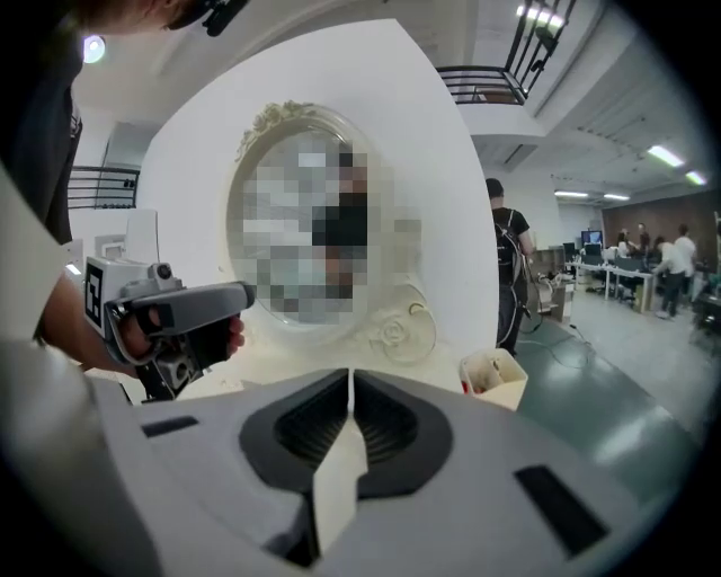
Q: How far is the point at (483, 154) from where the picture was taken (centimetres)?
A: Its depth is about 199.3 cm.
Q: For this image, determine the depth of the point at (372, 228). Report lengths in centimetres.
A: Looks like 32.8 cm.
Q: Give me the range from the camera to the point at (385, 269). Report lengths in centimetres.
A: Looks like 33.0 cm.
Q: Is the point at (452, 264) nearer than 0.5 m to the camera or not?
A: Yes
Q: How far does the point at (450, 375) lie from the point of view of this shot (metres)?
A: Maybe 0.298 m.
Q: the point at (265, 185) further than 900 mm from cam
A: No
